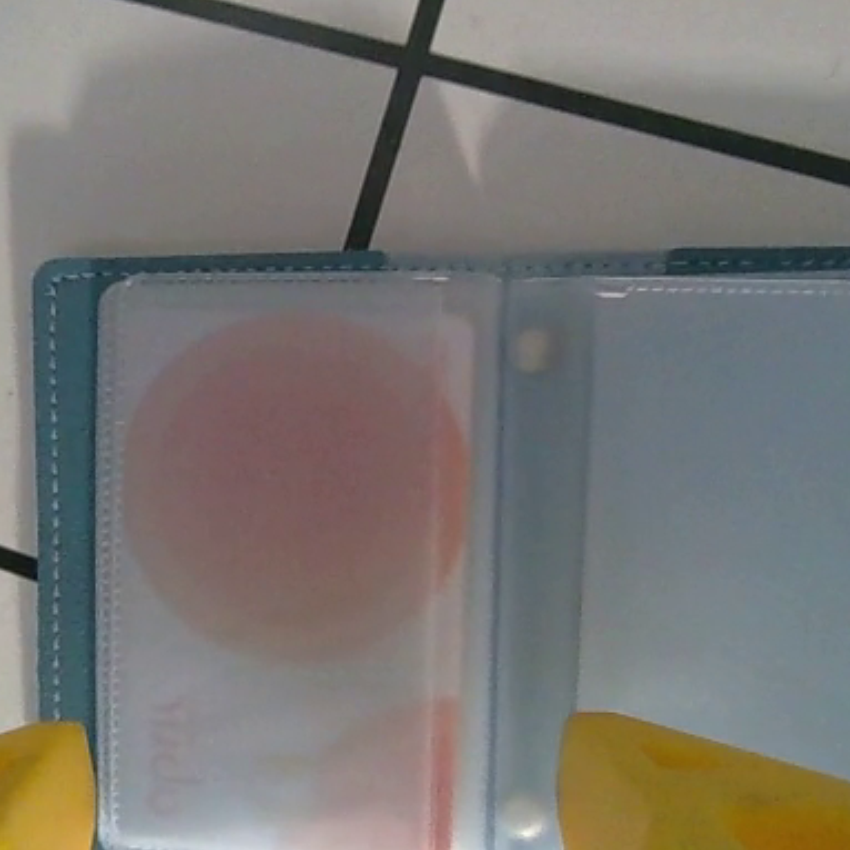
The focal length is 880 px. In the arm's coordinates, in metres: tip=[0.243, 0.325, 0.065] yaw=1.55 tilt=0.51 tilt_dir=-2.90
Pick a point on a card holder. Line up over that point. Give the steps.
Card holder: at (393, 515)
Where the gripper would land: (360, 669)
Gap right in the picture: about 0.006 m
Gap up in the picture: about 0.024 m
Picture right, in the arm's axes = (cos(yaw), sin(yaw)) = (cos(1.55), sin(1.55)) = (0.021, 1.000)
Picture up, in the arm's axes = (-sin(yaw), cos(yaw)) = (-1.000, 0.021)
Move = gap right * picture right + gap up * picture up = 0.006 * (0.021, 1.000) + 0.024 * (-1.000, 0.021) = (-0.024, 0.007) m
New position = tip + move = (0.243, 0.325) + (-0.024, 0.007) = (0.219, 0.332) m
Length of the move = sqrt((-0.024)^2 + 0.007^2) = 0.025 m
Lined up before moving (within 0.02 m)? 0.025 >= 0.02, so no
